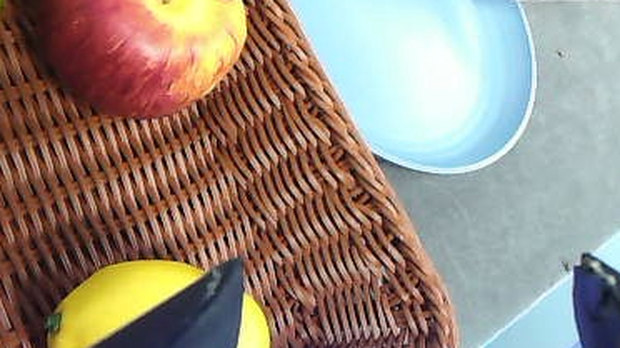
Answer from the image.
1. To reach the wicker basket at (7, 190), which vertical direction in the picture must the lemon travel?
up
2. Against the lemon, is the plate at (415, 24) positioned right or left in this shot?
right
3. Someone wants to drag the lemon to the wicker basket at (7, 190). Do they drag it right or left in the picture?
left
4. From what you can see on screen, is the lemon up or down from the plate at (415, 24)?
down
